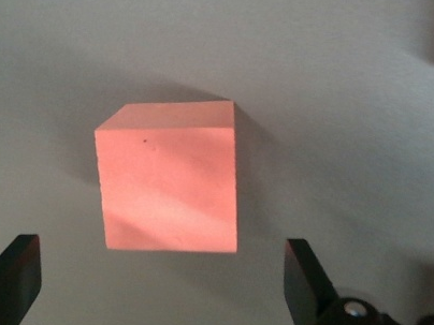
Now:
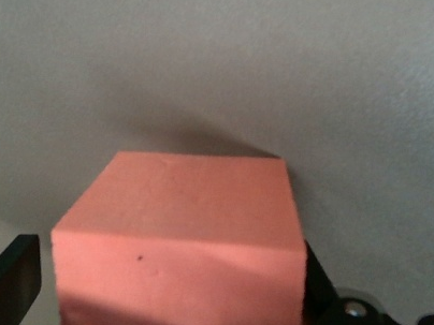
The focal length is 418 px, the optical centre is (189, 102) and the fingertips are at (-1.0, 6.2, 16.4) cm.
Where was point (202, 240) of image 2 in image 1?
[179, 127]
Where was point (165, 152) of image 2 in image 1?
[155, 102]
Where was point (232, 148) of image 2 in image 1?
[198, 97]
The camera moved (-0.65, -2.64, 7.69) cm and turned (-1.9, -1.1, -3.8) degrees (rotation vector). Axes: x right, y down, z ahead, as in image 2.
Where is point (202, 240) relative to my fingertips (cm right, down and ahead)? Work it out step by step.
In image 1: (179, 127)
Lens distortion: small
Without the rotation = (179, 127) rotated by (1.9, 1.1, 3.8) degrees = (186, 113)
Disparity in y = 113 - 240 = -127 px
Pixels from centre = 113 - 102 = 11 px
Depth = (focal length × move down - pixels from centre × move ahead) / disparity = (418 × (-2.64) - 11 × 7.69) / (-127) = (-1103.52 - 84.59) / (-127) = -1188.11 / (-127) = 9.4 cm
Right of the camera = (x - centre x) × depth / focal length = (202 - 189) × 9.4 / 418 = 0.3 cm
Down from the camera = (y - centre y) × depth / focal length = (240 - 102) × 9.4 / 418 = 3.1 cm
From the fingertips = (right, down, depth) - fingertips = (0.3, 3.1, 9.4) - (-1.0, 6.2, 16.4) = (1.3, -3.1, -7.0) cm
Is that point where the fingertips would close? no
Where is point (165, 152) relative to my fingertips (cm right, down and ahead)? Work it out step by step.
In image 1: (155, 102)
Lens distortion: small
Without the rotation = (155, 102) rotated by (1.9, 1.1, 3.8) degrees = (164, 86)
Disparity in y = 86 - 152 = -66 px
Pixels from centre = 86 - 102 = -16 px
Depth = (focal length × move down - pixels from centre × move ahead) / disparity = (418 × (-2.64) - (-16) × 7.69) / (-66) = (-1103.52 - (-123.04)) / (-66) = -980.48 / (-66) = 14.9 cm
Right of the camera = (x - centre x) × depth / focal length = (165 - 189) × 14.9 / 418 = -0.9 cm
Down from the camera = (y - centre y) × depth / focal length = (152 - 102) × 14.9 / 418 = 1.8 cm
From the fingertips = (right, down, depth) - fingertips = (-0.9, 1.8, 14.9) - (-1.0, 6.2, 16.4) = (0.1, -4.4, -1.5) cm
Is that point where the fingertips would close? no
